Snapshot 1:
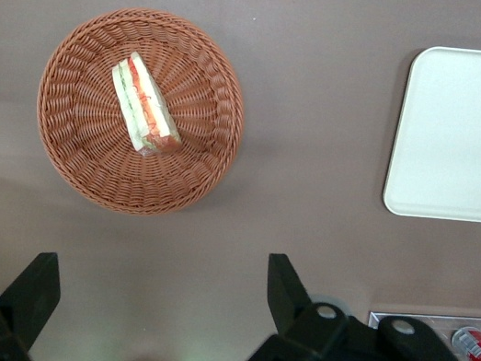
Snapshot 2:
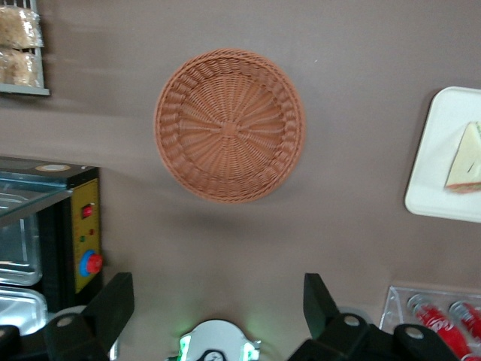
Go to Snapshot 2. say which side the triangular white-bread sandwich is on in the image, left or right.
right

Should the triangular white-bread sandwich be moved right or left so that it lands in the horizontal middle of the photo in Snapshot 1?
right

